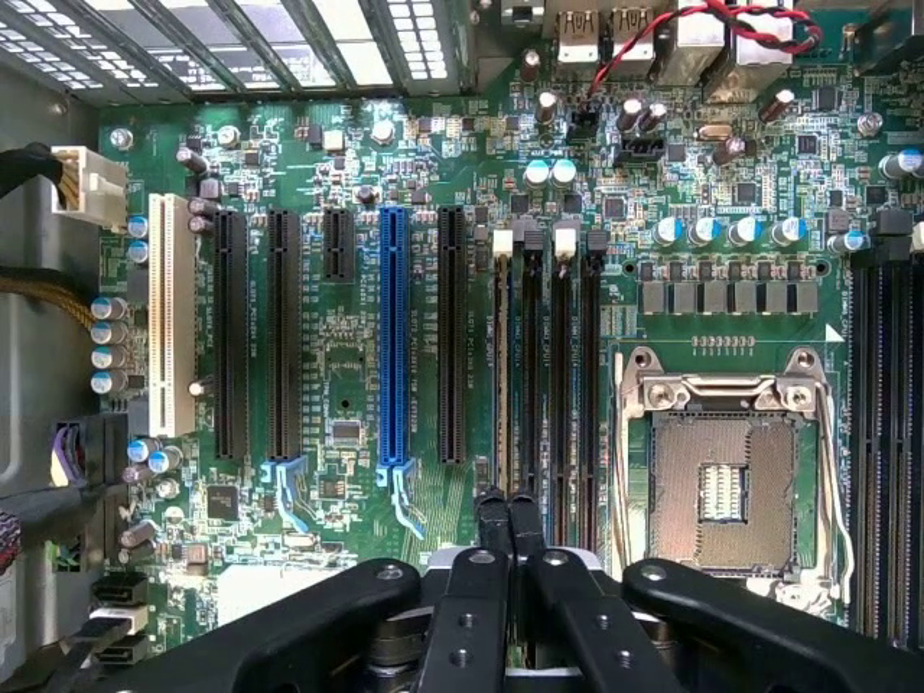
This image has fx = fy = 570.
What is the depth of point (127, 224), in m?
0.214
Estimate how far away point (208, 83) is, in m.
0.199
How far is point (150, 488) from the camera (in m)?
0.215
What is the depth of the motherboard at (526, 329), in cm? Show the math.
Real size ≈ 26.9 cm
Endpoints: (100, 348), (848, 316)
Size in pixels = √((848 - 100)² + (348 - 316)²) = 749 px
Distance from the camera = focal length · real size / size in pixels = 570 · 26.9 / 749 = 20.5 cm
